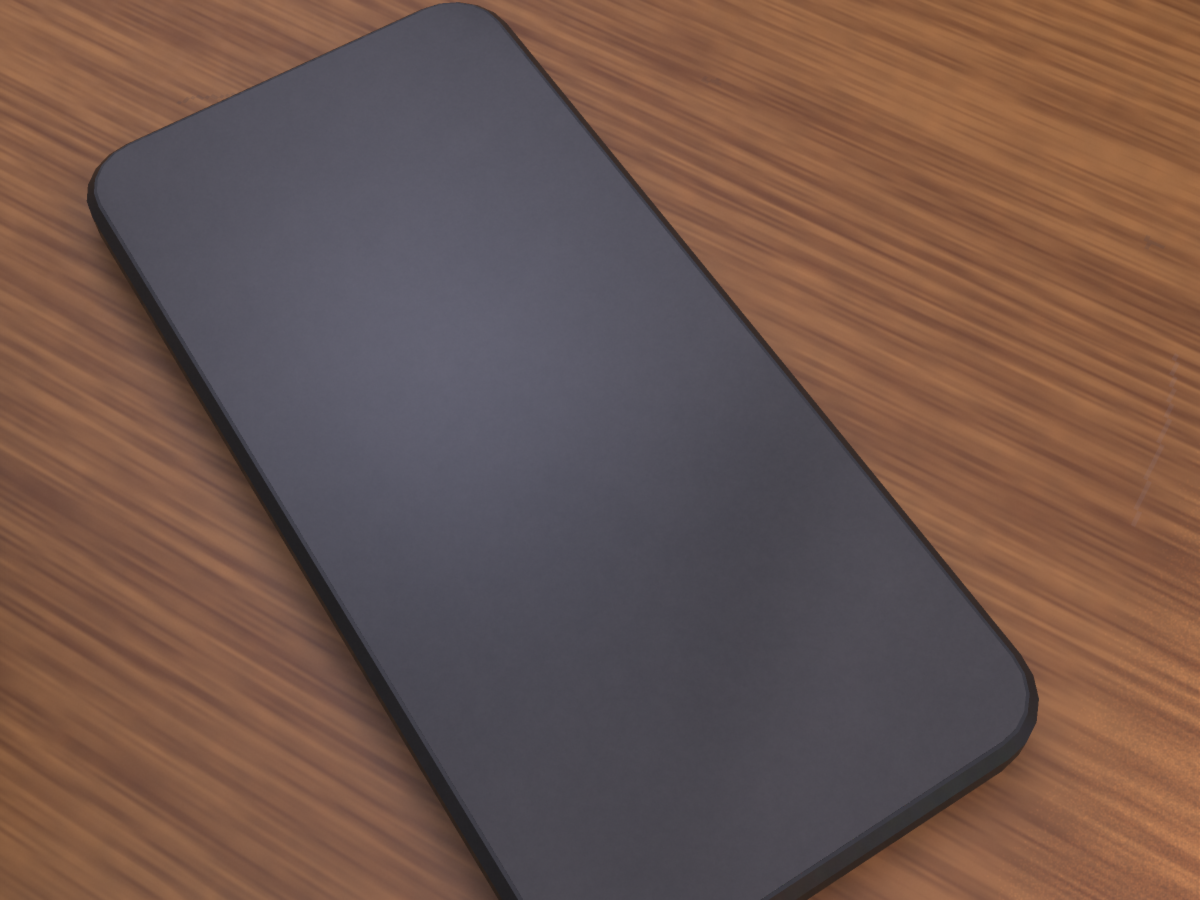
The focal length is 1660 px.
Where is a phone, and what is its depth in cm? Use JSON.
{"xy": [555, 481], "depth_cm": 22.9}
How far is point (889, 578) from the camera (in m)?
0.222
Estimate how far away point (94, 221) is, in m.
0.255
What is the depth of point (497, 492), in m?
0.228
